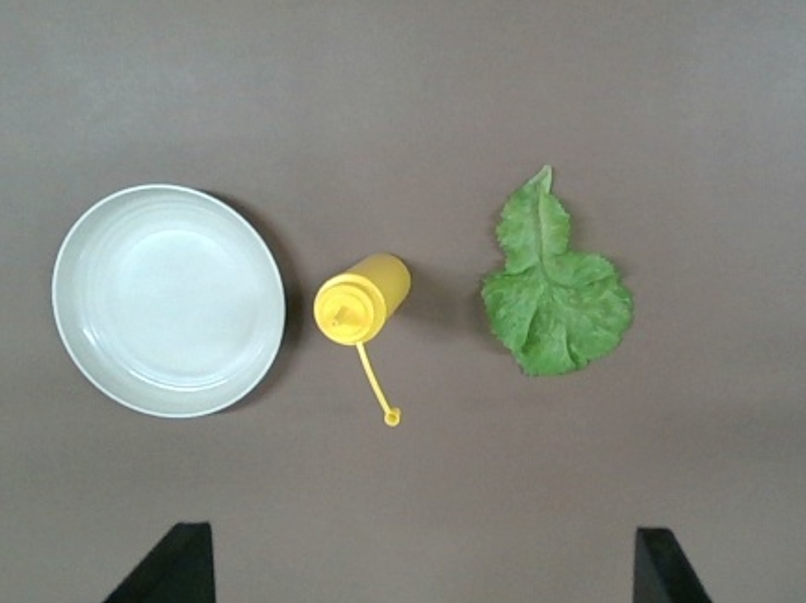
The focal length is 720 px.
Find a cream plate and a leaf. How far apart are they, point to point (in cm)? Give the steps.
Cream plate: pixel (166, 281), depth ~ 61.1 cm
Leaf: pixel (558, 299), depth ~ 58.6 cm
Offset across the image ~ 33.1 cm
Depth offset = 61.1 - 58.6 = 2.5 cm
Distance = sqrt(offset across the image**2 + depth offset**2) = sqrt(33.1**2 + 2.5**2) = 33.2 cm
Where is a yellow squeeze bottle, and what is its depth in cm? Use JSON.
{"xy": [355, 303], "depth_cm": 45.5}
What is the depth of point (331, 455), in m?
0.64
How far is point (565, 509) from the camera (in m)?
0.64
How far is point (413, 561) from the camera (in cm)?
64.9
